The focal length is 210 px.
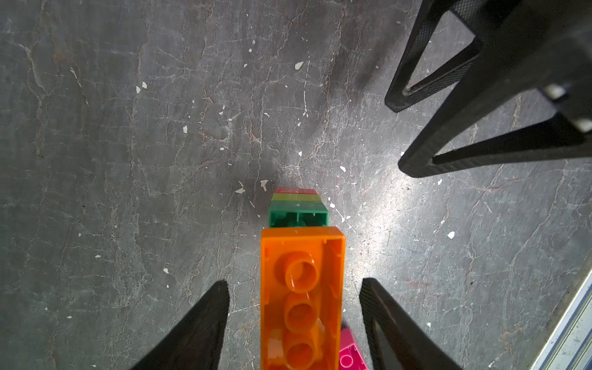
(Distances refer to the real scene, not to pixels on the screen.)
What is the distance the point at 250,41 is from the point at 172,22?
0.235ft

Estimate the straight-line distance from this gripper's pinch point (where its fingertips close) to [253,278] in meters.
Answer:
0.14

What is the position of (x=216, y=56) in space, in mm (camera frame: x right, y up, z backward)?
(-74, 105, -193)

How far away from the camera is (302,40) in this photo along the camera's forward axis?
0.637 ft

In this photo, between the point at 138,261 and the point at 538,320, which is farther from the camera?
the point at 538,320

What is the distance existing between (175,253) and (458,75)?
28.3 centimetres

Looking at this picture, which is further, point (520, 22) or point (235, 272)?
point (235, 272)

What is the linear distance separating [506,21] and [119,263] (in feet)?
1.04

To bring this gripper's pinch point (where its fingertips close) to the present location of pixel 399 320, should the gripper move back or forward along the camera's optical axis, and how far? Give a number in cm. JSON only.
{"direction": "back", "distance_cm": 2.7}

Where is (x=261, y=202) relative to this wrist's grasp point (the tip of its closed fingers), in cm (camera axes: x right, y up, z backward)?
(-3.4, 2.7, -11.4)

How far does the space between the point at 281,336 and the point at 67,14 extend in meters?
0.30

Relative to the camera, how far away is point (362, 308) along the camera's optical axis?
0.09 metres

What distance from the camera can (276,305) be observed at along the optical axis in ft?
0.27

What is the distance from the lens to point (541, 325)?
9.22 inches

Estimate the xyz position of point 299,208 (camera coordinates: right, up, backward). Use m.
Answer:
(0.002, -0.016, -0.113)

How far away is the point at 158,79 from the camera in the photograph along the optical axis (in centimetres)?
19.4

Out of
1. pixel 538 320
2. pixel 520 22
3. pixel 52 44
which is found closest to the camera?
pixel 520 22

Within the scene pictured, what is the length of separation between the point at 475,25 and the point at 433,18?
0.03 metres

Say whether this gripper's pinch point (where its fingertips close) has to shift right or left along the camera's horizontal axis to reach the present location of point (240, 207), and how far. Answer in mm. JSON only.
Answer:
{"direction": "left", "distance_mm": 56}

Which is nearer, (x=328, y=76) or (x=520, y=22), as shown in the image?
(x=520, y=22)

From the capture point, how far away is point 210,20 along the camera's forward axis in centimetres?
19.0

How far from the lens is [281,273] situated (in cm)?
8.1

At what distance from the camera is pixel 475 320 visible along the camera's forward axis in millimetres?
231

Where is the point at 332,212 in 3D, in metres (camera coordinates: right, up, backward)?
(0.038, -0.034, -0.213)

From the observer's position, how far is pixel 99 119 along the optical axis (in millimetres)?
196

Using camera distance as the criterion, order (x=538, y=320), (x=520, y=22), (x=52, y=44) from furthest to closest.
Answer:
(x=538, y=320) > (x=52, y=44) > (x=520, y=22)

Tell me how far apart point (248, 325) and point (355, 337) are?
0.12 meters
